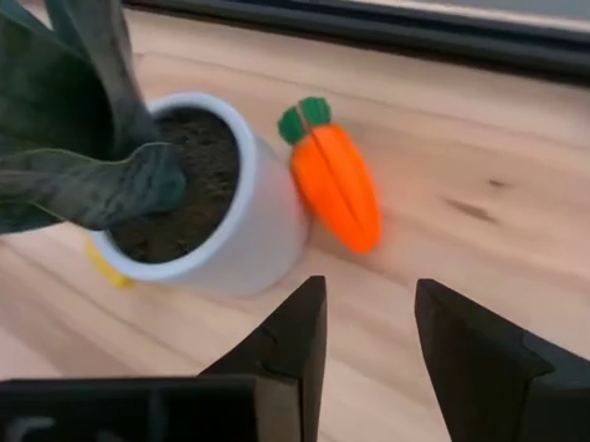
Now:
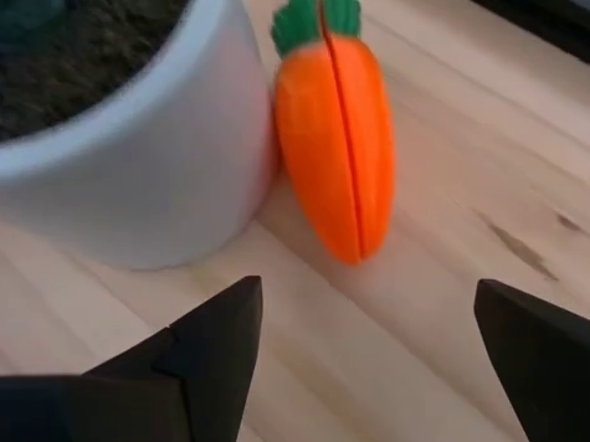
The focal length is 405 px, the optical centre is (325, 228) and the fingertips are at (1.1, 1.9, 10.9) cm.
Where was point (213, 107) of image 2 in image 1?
[266, 202]
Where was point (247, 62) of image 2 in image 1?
[274, 170]
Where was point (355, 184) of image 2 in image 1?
[351, 210]
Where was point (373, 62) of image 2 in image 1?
[342, 134]
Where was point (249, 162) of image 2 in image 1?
[293, 217]
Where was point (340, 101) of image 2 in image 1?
[328, 166]
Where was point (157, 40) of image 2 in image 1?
[231, 181]
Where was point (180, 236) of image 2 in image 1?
[270, 267]
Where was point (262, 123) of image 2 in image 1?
[292, 192]
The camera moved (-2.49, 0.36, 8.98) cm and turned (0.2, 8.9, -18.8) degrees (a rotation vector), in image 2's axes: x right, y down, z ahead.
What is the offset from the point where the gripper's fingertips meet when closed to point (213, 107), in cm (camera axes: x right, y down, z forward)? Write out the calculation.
Same point in image 1: (266, 202)
Lens distortion: small
Corrected for the turn = (266, 202) rotated by (-0.2, -8.9, 18.8) degrees = (213, 174)
Shift in y = 174 - 107 = 67 px
Pixels from centre = 174 - 228 = -54 px
Depth = (focal length · move down - pixels from centre · move ahead) / shift = (405 · 0.36 - (-54) · 8.98) / 67 = (145.8 - (-484.92)) / 67 = 630.72 / 67 = 9.4 cm
Right of the camera = (x - centre x) · depth / focal length = (213 - 325) · 9.4 / 405 = -2.6 cm
Down from the camera = (y - centre y) · depth / focal length = (107 - 228) · 9.4 / 405 = -2.8 cm
From the fingertips = (right, down, depth) - fingertips = (-2.6, -2.8, 9.4) - (1.1, 1.9, 10.9) = (-3.7, -4.7, -1.5) cm
If I closed now, would that point be between the fingertips? no
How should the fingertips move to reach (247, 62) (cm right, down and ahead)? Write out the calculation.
Same point in image 1: (274, 170)
Lens distortion: small
Corrected for the turn = (274, 170) rotated by (-0.2, -8.9, 18.8) degrees = (232, 146)
Shift in y = 146 - 62 = 84 px
Pixels from centre = 146 - 228 = -82 px
Depth = (focal length · move down - pixels from centre · move ahead) / shift = (405 · 0.36 - (-82) · 8.98) / 84 = (145.8 - (-736.36)) / 84 = 882.16 / 84 = 10.5 cm
Right of the camera = (x - centre x) · depth / focal length = (247 - 325) · 10.5 / 405 = -2.0 cm
Down from the camera = (y - centre y) · depth / focal length = (62 - 228) · 10.5 / 405 = -4.3 cm
From the fingertips = (right, down, depth) - fingertips = (-2.0, -4.3, 10.5) - (1.1, 1.9, 10.9) = (-3.1, -6.2, -0.4) cm
If I closed now, would that point be between the fingertips? no
